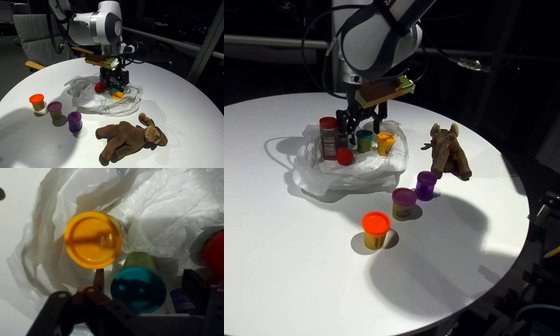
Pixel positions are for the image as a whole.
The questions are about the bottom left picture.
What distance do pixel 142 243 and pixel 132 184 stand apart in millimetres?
59

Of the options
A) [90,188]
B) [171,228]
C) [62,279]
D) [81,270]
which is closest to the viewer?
[90,188]

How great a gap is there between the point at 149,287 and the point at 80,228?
7.8 cm

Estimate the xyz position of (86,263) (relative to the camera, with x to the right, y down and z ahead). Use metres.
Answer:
(-0.022, 0.010, 0.150)

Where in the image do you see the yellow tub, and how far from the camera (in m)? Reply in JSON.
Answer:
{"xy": [92, 240], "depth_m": 0.145}

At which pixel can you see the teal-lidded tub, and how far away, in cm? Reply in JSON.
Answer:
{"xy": [138, 290], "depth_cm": 15.2}

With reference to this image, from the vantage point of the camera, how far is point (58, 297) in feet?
0.353

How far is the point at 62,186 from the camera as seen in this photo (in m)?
0.132

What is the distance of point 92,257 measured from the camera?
0.151m

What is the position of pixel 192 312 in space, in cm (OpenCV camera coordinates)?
(7.5, 5.7, 15.9)

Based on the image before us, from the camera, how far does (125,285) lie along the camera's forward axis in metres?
0.153

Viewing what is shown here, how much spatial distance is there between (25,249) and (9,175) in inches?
5.03

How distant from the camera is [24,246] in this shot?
0.122 m

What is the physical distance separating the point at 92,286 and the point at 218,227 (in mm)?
138

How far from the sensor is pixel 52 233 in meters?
0.139

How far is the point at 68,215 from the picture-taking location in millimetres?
137

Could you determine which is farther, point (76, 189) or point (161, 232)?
point (161, 232)

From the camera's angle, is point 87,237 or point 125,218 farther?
point 125,218

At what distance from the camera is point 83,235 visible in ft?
0.476
